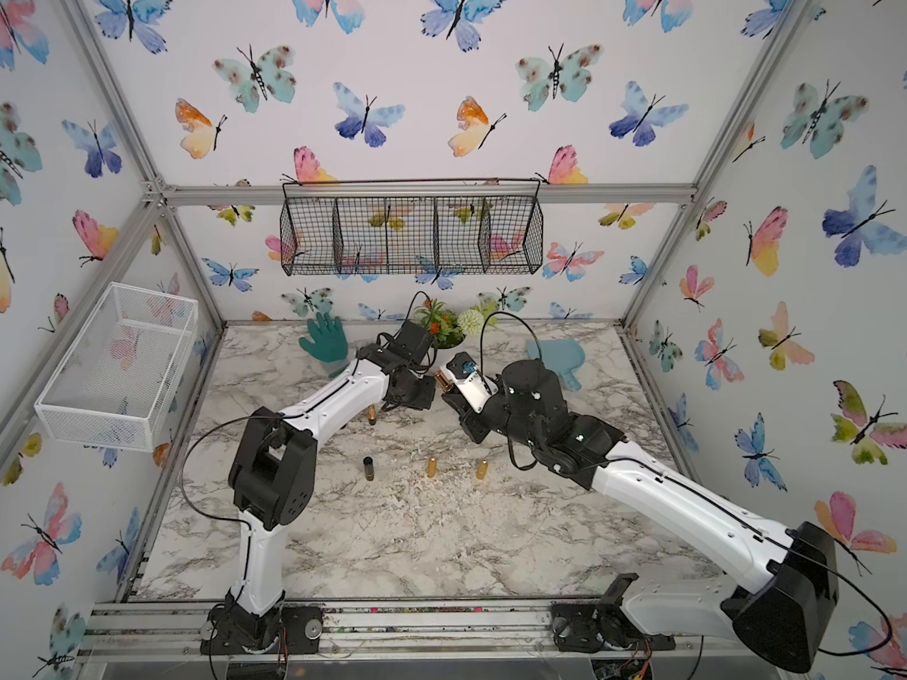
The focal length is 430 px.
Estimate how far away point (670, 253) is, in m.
1.058
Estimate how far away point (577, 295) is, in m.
1.187
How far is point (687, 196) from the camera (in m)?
0.952
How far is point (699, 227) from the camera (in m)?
0.980
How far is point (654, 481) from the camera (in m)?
0.485
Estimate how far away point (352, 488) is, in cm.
92.4
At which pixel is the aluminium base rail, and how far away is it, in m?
(444, 627), 0.767 m
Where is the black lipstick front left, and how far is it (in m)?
(369, 471), 0.907 m
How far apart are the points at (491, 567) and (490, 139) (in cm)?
85.3
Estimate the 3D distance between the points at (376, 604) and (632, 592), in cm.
42.9
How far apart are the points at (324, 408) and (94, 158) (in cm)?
67.6
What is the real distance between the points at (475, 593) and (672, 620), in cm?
33.1
